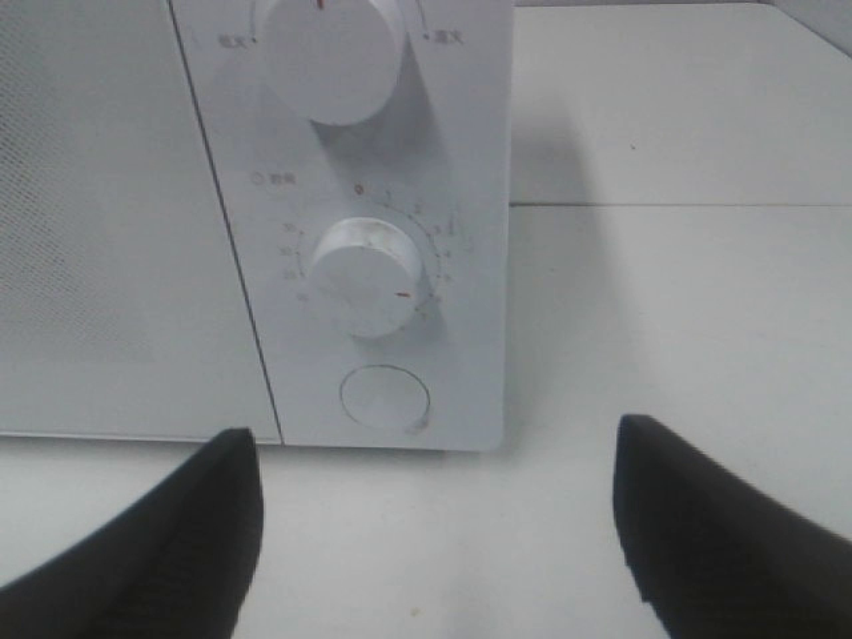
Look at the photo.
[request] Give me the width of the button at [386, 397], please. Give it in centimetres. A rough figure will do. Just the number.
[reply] 3
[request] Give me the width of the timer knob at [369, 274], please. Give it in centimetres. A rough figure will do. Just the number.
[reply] 3
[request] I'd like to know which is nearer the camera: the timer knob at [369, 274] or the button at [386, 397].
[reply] timer knob
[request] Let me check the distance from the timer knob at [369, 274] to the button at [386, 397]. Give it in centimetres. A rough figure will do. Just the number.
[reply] 7
